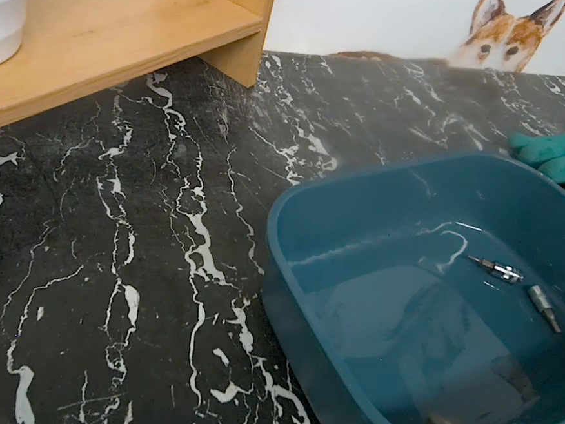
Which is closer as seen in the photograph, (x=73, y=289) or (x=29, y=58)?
(x=73, y=289)

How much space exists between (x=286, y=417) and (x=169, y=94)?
1.005 feet

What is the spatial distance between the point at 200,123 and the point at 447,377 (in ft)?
0.91

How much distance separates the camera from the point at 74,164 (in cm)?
32.8

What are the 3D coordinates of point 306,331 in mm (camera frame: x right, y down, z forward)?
(10, 56, 226)

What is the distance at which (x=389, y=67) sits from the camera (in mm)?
597

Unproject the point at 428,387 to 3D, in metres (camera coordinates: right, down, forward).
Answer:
(0.085, 0.099, 0.282)

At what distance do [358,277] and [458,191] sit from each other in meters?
0.12

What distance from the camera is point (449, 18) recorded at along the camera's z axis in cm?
62.8

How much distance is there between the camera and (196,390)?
0.24m

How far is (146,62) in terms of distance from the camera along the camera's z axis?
328 millimetres

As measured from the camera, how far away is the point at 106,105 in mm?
387

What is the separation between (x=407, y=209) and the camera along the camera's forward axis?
1.164 ft

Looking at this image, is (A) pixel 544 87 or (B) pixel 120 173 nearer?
(B) pixel 120 173

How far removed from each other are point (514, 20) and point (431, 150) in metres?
0.32

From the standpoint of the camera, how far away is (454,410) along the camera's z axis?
278mm

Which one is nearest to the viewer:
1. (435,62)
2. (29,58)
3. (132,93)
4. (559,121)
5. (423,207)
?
(29,58)

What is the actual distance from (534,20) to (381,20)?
0.24 m

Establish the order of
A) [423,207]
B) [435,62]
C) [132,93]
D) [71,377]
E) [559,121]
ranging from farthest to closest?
1. [435,62]
2. [559,121]
3. [132,93]
4. [423,207]
5. [71,377]

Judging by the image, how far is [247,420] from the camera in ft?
0.78

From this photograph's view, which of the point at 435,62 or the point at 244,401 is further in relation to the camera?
the point at 435,62

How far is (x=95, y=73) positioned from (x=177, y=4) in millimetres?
156

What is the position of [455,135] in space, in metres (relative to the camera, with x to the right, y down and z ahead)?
(0.188, -0.082, 0.516)
